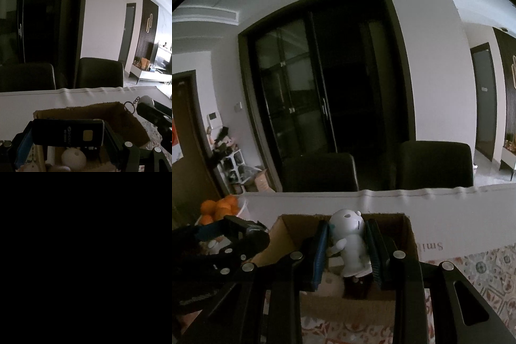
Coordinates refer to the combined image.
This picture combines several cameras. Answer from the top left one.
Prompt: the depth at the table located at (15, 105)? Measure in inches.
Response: Maybe 16.0 inches.

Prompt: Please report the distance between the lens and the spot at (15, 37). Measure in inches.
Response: 41.1 inches.

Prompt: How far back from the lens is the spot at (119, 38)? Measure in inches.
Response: That's 55.5 inches.

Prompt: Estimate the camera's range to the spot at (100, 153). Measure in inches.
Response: About 11.2 inches.

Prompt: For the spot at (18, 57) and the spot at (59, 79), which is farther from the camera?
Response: The spot at (59, 79), it's more distant.

